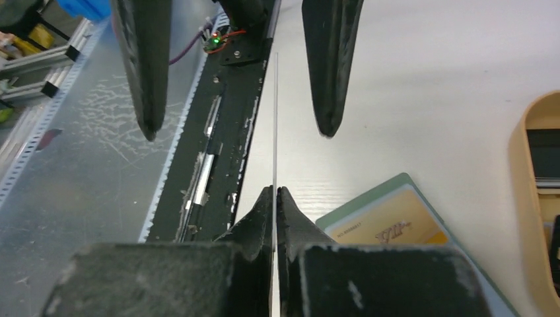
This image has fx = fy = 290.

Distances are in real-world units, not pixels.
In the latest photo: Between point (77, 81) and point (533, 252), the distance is 77.6 centimetres.
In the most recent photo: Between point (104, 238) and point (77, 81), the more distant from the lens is point (77, 81).
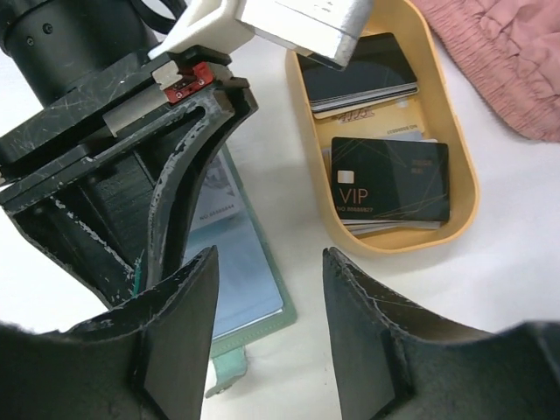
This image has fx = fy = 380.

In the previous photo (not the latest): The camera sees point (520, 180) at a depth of 23.0 centimetres.
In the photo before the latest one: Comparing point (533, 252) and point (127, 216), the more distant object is point (127, 216).
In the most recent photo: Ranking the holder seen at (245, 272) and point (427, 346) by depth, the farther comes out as the holder seen at (245, 272).
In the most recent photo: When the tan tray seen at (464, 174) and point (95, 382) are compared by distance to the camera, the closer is point (95, 382).
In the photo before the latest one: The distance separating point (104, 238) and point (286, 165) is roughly 26.7 centimetres.
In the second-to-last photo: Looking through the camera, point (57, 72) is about 66.5 centimetres away.
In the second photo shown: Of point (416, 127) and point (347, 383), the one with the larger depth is point (416, 127).
